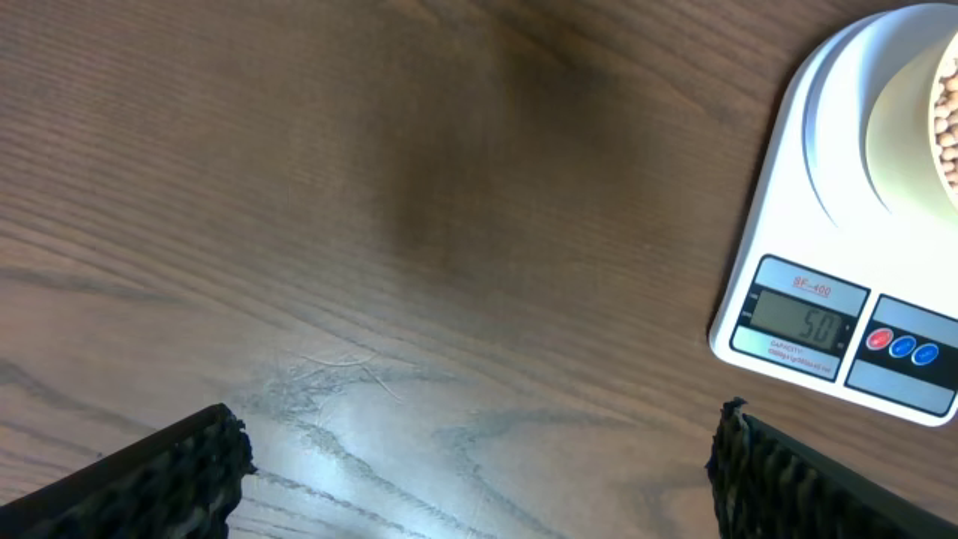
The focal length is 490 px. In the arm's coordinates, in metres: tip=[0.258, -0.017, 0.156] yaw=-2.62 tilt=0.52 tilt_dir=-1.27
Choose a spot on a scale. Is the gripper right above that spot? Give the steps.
Scale: pixel (836, 319)
Where the gripper would land: (441, 347)
Offset right in the picture: about 0.214 m
Offset up in the picture: about 0.018 m
Picture right, in the arm's axes = (cos(yaw), sin(yaw)) = (cos(-2.62), sin(-2.62)) = (-0.867, -0.498)
Picture up, in the arm's axes = (-sin(yaw), cos(yaw)) = (0.498, -0.867)
Move = offset right * picture right + offset up * picture up = 0.214 * (-0.867, -0.498) + 0.018 * (0.498, -0.867) = (-0.177, -0.122) m
Target = tip + move = (0.258, -0.017) + (-0.177, -0.122) = (0.081, -0.139) m
Length of the move = sqrt((-0.177)^2 + (-0.122)^2) = 0.215 m
Lined up (within 0.02 m)? 0.215 >= 0.02, so no
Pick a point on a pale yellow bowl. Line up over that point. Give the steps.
Pale yellow bowl: pixel (906, 172)
Where the gripper would land: (441, 347)
Offset right in the picture: about 0.215 m
Offset up in the picture: about 0.089 m
Picture right, in the arm's axes = (cos(yaw), sin(yaw)) = (cos(-2.62), sin(-2.62)) = (-0.867, -0.498)
Picture up, in the arm's axes = (-sin(yaw), cos(yaw)) = (0.498, -0.867)
Move = offset right * picture right + offset up * picture up = 0.215 * (-0.867, -0.498) + 0.089 * (0.498, -0.867) = (-0.142, -0.184) m
Target = tip + move = (0.258, -0.017) + (-0.142, -0.184) = (0.116, -0.201) m
Length of the move = sqrt((-0.142)^2 + (-0.184)^2) = 0.232 m
Lined up to begin with (within 0.02 m)? 0.232 >= 0.02, so no
